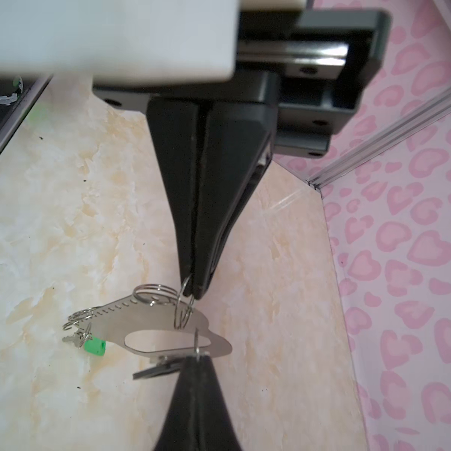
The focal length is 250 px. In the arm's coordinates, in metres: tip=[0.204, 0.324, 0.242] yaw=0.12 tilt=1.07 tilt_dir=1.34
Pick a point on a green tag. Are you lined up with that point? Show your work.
Green tag: at (96, 350)
Spot straight below the gripper: (74, 373)
Gap right in the image: about 0.018 m
Gap up in the image: about 0.021 m
Image right, in the arm's axes = (cos(yaw), sin(yaw)) = (cos(0.12), sin(0.12)) = (0.993, 0.120)
Image up, in the arm's axes = (-sin(yaw), cos(yaw)) = (-0.120, 0.993)
Move = gap right * image right + gap up * image up = 0.018 * (0.993, 0.120) + 0.021 * (-0.120, 0.993) = (0.015, 0.023) m
Goal = tip + move = (0.204, 0.324) + (0.015, 0.023) = (0.219, 0.347) m
Length of the move = sqrt(0.015^2 + 0.023^2) = 0.027 m
Lined up (within 0.02 m)? 0.027 >= 0.02, so no
